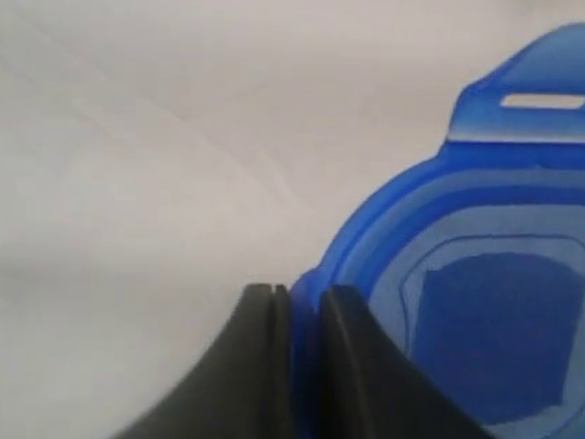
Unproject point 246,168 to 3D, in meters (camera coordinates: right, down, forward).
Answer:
(-0.029, -0.032, 0.426)

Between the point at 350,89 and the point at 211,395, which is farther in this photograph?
the point at 350,89

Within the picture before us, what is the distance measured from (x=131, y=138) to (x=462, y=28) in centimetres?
21.3

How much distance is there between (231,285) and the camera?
1.453 ft

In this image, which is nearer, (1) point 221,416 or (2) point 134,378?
(1) point 221,416

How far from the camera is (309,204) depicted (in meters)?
0.432

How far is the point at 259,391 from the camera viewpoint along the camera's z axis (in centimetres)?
8.1

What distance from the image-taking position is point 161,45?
1.345 ft

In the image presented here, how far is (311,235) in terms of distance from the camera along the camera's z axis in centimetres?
43.7

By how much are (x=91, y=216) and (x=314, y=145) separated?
14.6cm

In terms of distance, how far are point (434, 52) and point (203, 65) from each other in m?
0.141

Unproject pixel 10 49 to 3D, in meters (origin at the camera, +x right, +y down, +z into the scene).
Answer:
(-0.168, -0.102, 0.412)

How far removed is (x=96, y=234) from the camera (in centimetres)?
43.4

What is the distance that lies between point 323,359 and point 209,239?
34.5 cm

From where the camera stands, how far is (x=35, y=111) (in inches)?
16.48

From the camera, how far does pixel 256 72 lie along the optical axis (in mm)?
413
